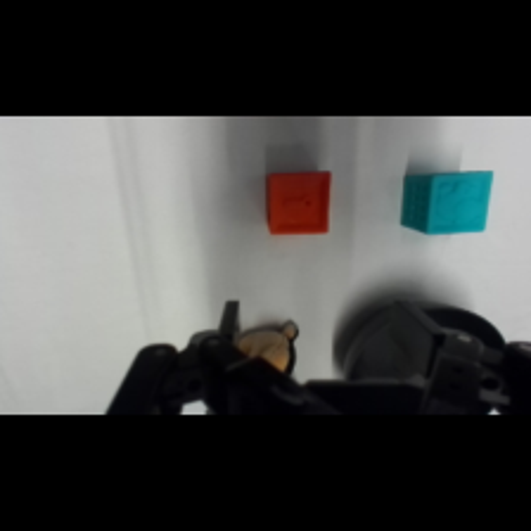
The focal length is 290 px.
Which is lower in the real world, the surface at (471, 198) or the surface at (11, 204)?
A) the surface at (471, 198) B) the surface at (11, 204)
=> B
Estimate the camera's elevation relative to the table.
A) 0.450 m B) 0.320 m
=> B
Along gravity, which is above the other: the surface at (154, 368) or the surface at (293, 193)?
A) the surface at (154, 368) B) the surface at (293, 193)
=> A
